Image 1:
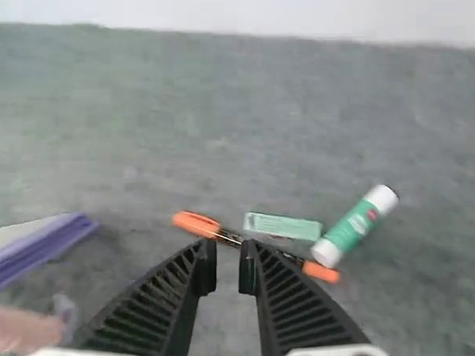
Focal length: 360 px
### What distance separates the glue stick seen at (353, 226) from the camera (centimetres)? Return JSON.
{"value_cm": 28.1}

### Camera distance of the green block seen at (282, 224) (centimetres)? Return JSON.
{"value_cm": 29.3}

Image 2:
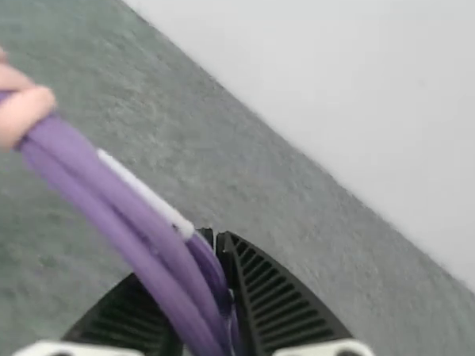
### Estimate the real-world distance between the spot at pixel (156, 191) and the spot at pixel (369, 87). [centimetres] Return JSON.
{"value_cm": 20.6}

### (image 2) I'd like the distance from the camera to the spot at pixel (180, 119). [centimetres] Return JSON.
{"value_cm": 31.8}

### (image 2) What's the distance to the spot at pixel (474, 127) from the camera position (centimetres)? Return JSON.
{"value_cm": 30.9}

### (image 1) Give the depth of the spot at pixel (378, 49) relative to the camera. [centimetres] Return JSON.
{"value_cm": 40.5}

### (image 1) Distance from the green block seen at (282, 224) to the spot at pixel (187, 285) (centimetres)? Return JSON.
{"value_cm": 19.5}

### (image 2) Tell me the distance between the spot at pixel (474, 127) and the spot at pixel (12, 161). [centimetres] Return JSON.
{"value_cm": 35.8}

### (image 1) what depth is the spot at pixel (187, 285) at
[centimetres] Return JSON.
{"value_cm": 10.5}

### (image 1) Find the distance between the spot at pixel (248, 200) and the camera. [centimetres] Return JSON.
{"value_cm": 32.0}

